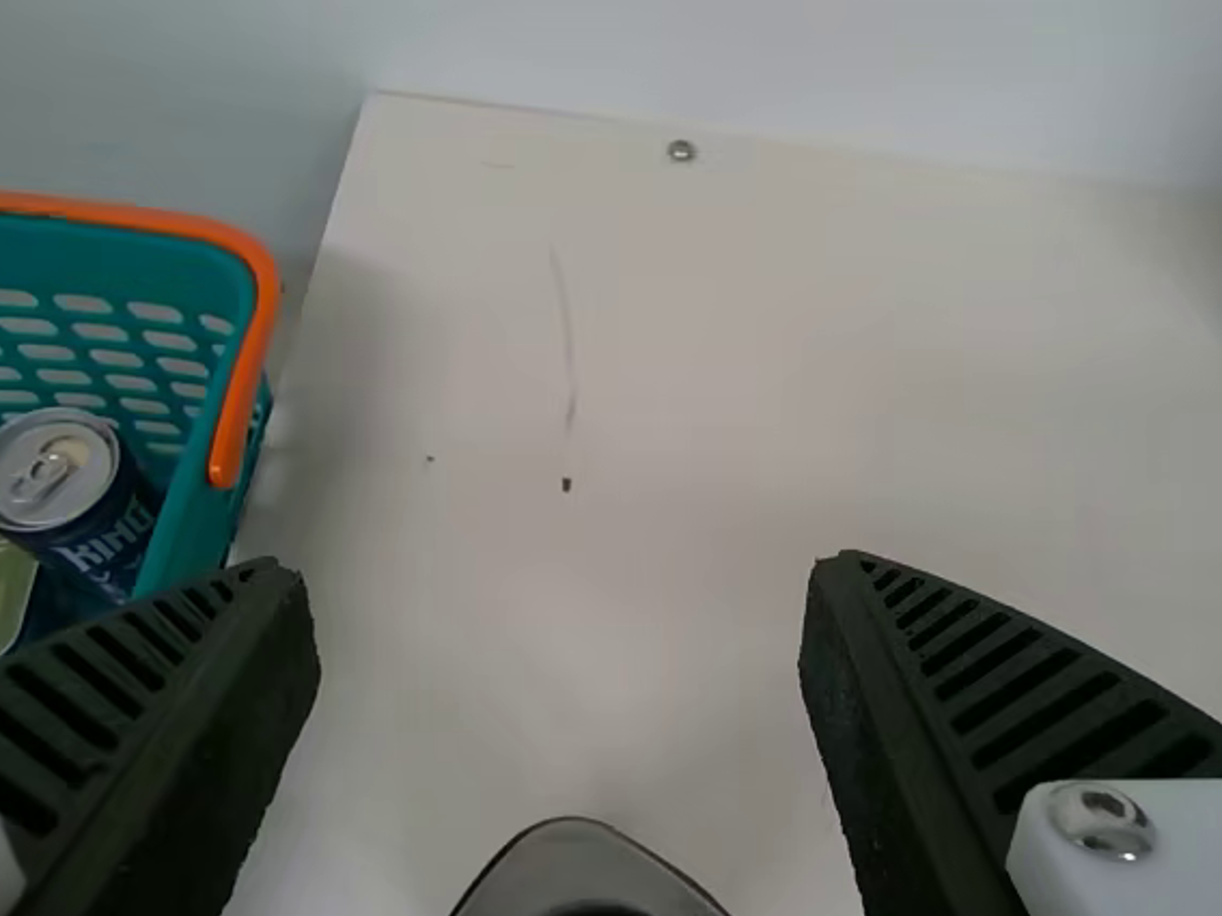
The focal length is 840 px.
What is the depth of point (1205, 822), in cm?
6.4
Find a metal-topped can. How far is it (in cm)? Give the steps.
Pixel: (54, 479)
Opposite edges: (37, 553), (109, 427)
Size in the image = √((109 - 37)² + (553 - 427)²) = 145 px
True size ≈ 5.5 cm
Depth = focal length × true size / size in the image = 840 × 5.5 / 145 = 31.9 cm
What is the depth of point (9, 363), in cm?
41.6
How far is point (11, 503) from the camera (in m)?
0.32
